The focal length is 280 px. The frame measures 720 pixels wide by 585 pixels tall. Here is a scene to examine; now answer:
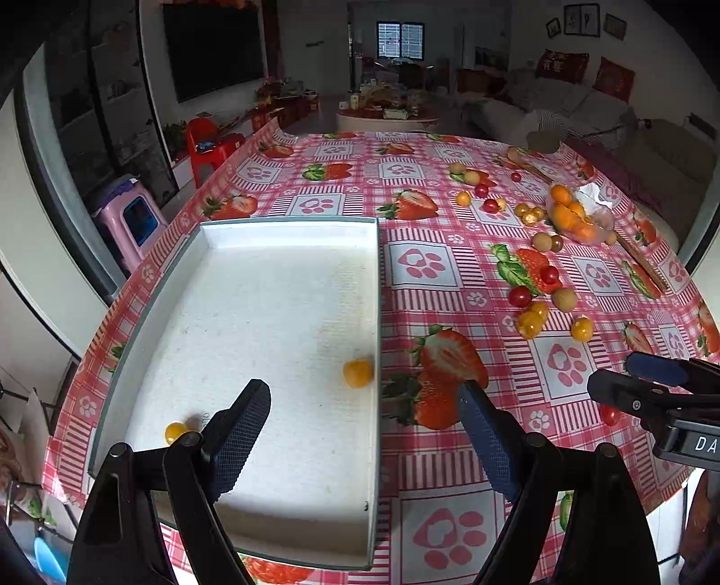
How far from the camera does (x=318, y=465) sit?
0.155 meters

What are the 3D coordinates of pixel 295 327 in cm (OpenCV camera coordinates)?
(-5.5, 1.6, 22.4)

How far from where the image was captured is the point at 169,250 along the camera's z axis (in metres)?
0.259

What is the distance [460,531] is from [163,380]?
252 mm

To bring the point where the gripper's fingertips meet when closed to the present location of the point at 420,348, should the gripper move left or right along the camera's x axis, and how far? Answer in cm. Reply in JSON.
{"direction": "right", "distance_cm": 4.6}

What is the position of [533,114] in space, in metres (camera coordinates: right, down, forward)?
(1.026, -1.160, 1.121)

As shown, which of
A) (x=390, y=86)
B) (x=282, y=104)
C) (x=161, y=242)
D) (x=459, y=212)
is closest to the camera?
(x=161, y=242)

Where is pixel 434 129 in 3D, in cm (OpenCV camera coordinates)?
(49.7, -122.6, 158.0)

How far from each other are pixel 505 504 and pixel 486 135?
9.405ft

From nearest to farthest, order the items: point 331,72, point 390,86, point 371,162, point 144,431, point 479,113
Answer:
point 144,431
point 371,162
point 390,86
point 479,113
point 331,72

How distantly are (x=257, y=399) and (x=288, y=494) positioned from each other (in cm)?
9.4

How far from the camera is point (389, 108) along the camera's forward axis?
1.485 metres

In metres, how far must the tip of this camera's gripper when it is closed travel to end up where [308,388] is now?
0.074

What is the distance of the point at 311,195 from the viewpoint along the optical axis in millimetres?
377

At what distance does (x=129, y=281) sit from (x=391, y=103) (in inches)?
76.20

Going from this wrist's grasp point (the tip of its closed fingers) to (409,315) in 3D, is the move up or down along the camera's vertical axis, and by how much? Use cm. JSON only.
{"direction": "up", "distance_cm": 2.8}

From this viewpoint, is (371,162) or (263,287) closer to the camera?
(263,287)

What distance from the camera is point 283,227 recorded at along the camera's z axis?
0.280 m

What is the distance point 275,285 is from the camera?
25.5 cm

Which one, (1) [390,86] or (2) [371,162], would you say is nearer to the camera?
(2) [371,162]

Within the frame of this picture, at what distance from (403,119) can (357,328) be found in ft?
5.721

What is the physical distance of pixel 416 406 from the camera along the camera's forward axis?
0.184 metres

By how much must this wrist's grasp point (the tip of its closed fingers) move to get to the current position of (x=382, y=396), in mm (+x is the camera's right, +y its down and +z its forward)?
(14, 28, 60)

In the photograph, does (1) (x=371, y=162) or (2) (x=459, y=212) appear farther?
(1) (x=371, y=162)

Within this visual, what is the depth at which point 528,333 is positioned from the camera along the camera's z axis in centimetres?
20.6

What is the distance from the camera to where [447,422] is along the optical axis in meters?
0.175

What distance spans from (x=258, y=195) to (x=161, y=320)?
0.256 meters
